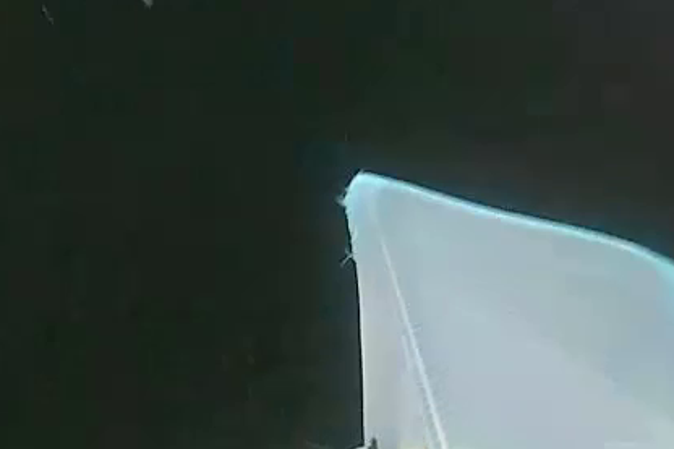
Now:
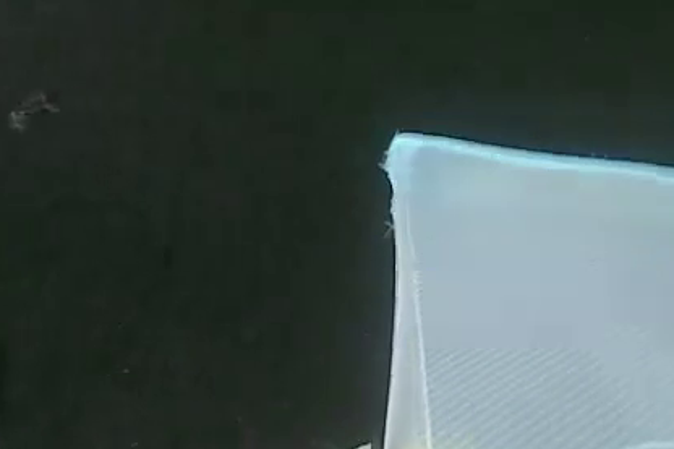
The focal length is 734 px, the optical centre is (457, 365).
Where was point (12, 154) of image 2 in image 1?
out of view
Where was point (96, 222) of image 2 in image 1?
out of view
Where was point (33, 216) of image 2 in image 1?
out of view
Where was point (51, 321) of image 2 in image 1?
out of view
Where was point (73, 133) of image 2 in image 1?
out of view
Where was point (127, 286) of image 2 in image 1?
out of view
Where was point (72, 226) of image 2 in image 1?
out of view
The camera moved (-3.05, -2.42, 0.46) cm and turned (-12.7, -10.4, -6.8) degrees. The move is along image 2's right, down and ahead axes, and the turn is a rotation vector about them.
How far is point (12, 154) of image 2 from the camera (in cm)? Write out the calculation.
In image 1: out of view, so can't triangulate
Estimated depth: about 29.2 cm
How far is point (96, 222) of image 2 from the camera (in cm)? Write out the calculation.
In image 1: out of view, so can't triangulate
Estimated depth: about 28.5 cm
